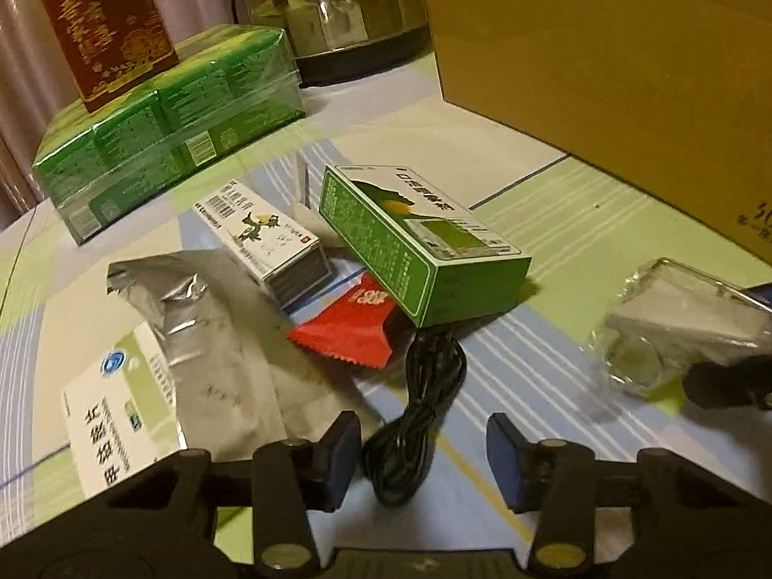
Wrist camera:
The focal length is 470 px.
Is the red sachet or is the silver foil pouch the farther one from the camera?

the red sachet

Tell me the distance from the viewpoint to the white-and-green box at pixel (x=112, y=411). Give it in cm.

roughly 18.8 centimetres

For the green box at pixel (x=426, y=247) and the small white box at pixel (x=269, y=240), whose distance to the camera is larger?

the small white box

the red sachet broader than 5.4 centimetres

no

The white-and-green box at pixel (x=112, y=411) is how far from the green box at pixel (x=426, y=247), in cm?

roughly 16.9 centimetres

